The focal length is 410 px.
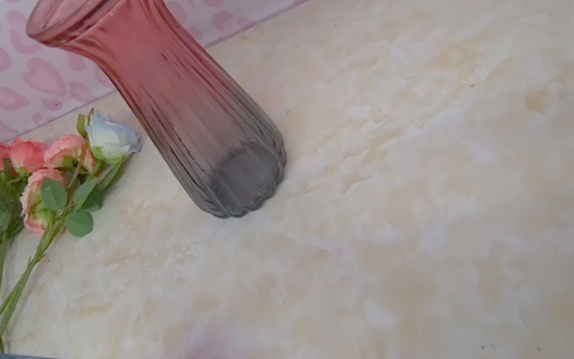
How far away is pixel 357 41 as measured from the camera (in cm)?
44.5

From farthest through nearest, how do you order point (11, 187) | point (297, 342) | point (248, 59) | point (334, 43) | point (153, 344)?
point (11, 187), point (248, 59), point (334, 43), point (153, 344), point (297, 342)

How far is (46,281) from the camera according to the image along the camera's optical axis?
45.3 centimetres

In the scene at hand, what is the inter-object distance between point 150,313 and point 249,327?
0.364 ft

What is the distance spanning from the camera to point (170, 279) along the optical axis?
0.375 meters

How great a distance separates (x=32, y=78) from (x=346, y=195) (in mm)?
605

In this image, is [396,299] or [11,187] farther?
[11,187]

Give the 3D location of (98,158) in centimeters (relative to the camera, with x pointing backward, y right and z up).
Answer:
(-49.4, -24.2, 2.5)

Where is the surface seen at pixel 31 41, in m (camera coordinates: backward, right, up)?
(-0.607, -0.406, 0.203)

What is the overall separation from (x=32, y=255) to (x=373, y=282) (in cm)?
44.1

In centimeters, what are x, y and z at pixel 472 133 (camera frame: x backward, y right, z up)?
(-33.0, 13.8, 3.2)

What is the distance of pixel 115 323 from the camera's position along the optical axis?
0.374 m

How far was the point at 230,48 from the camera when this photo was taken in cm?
54.6

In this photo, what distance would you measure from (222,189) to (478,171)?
0.641ft

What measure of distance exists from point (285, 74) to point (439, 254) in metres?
0.259

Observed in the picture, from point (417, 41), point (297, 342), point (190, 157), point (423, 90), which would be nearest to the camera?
point (297, 342)

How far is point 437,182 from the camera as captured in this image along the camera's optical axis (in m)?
0.320

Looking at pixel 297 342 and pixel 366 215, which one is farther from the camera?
pixel 366 215

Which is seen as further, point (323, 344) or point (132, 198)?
point (132, 198)

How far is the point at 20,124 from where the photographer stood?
0.740m

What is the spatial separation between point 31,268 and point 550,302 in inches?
19.96

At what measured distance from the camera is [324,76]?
1.429 feet

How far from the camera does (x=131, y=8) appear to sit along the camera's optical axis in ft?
0.787
